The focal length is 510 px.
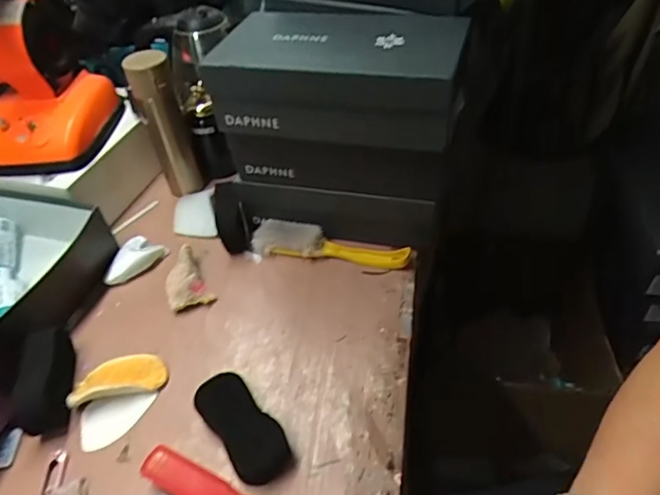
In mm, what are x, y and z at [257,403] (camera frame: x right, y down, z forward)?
(-84, 180, 585)

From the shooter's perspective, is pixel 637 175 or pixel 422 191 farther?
pixel 637 175

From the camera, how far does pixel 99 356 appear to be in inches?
25.80

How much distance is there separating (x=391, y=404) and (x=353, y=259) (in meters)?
0.230

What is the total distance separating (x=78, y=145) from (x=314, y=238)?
39.1 centimetres

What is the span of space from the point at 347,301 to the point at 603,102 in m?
0.630

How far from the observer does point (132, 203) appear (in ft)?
3.044

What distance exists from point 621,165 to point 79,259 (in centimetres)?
105.9

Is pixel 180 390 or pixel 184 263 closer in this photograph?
pixel 180 390

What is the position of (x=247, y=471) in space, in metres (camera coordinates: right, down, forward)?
(-0.086, 0.234, 0.527)

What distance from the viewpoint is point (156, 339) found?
0.655 metres

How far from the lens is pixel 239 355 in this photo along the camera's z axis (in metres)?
0.640

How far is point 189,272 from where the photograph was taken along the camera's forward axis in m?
0.710

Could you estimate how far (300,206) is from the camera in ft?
2.434

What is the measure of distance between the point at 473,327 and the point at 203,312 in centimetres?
81.0

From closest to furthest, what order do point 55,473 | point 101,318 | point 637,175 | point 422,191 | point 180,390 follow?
point 55,473, point 180,390, point 101,318, point 422,191, point 637,175

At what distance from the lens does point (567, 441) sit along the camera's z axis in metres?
0.963

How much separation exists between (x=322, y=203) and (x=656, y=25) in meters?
0.607

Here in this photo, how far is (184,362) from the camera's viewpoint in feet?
2.082

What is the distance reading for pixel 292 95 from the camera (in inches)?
22.70

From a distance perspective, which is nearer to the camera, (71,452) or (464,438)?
(71,452)

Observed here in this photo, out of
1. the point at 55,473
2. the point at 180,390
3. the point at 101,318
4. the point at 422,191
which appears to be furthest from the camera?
the point at 422,191

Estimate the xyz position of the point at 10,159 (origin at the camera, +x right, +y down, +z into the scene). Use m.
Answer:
(-0.464, -0.128, 0.734)
